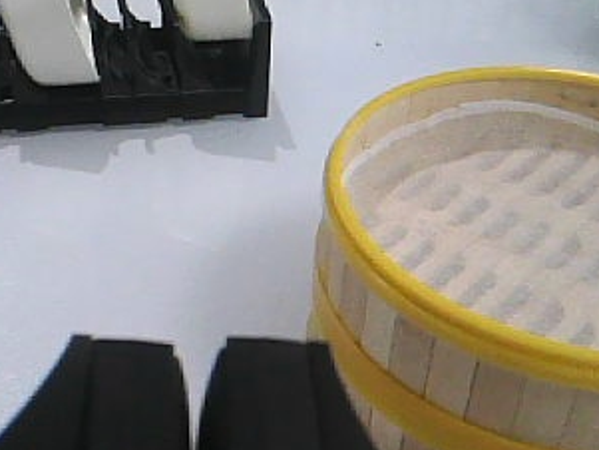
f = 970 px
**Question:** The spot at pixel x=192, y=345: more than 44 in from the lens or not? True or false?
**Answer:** false

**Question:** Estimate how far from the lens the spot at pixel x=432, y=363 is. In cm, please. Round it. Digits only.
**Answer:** 39

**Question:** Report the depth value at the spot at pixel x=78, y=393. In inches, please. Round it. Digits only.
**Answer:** 4

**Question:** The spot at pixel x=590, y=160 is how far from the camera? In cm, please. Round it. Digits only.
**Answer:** 52

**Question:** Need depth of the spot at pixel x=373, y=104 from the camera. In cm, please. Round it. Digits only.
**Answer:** 45

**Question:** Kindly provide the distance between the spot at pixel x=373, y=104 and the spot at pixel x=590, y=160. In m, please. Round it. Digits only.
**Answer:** 0.13

